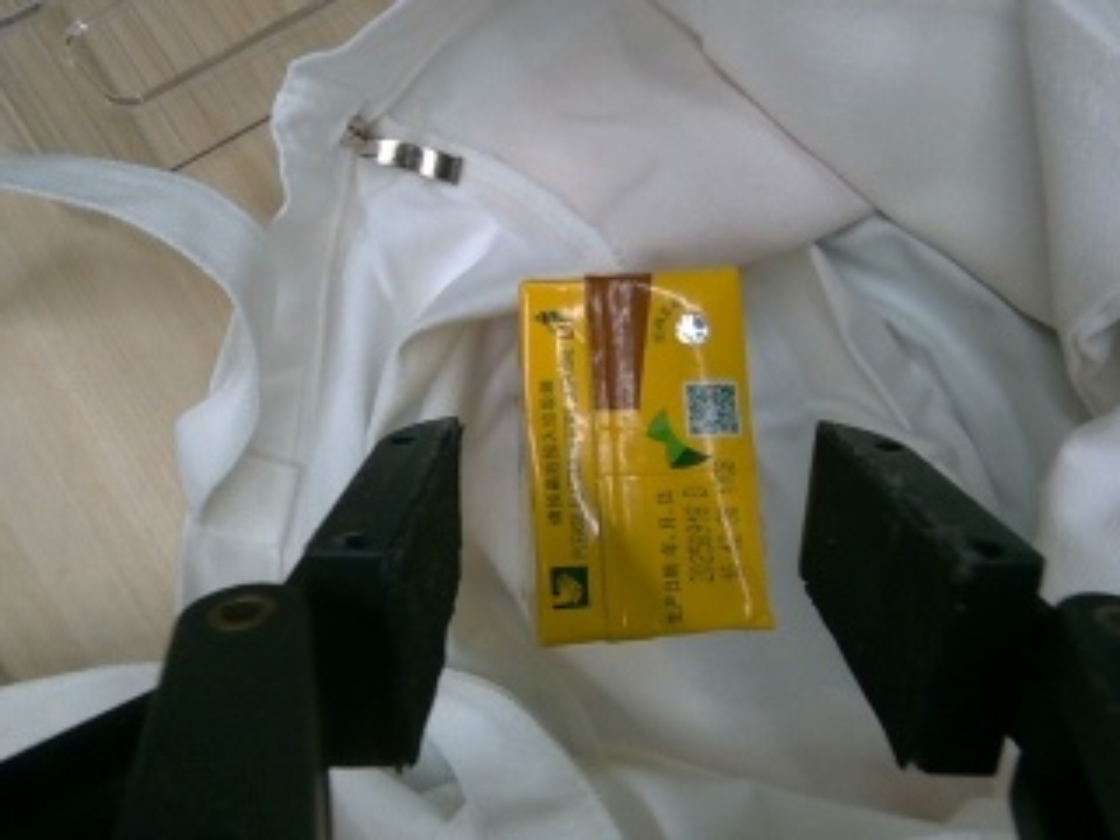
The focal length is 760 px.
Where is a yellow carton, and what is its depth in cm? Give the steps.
Pixel: (649, 554)
Edge pixels: (631, 278), (655, 634)
Size in pixels = sqrt((655 - 631)^2 + (634 - 278)^2) = 357 px
Actual size ≈ 6.0 cm
Distance = focal length * actual size / size in pixels = 760 * 6.0 / 357 = 12.8 cm
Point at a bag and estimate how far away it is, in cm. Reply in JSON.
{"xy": [988, 176], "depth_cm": 18.7}
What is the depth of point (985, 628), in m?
0.07
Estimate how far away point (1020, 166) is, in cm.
18.0
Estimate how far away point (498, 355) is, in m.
0.23
